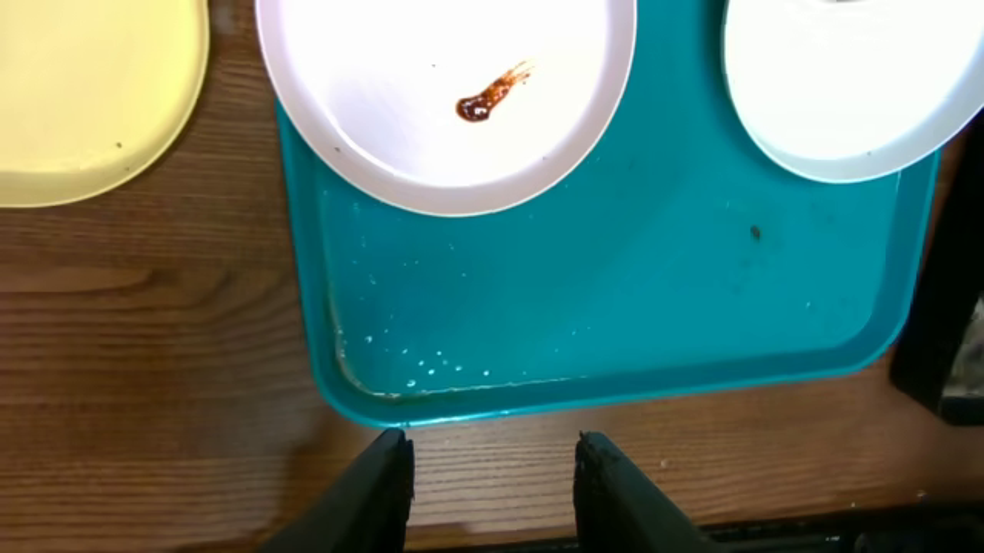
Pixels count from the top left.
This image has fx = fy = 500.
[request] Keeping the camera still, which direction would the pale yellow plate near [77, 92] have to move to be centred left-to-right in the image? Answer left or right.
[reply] right
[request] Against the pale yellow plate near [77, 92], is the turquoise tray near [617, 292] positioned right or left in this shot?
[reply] right
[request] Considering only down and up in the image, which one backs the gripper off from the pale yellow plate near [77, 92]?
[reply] down
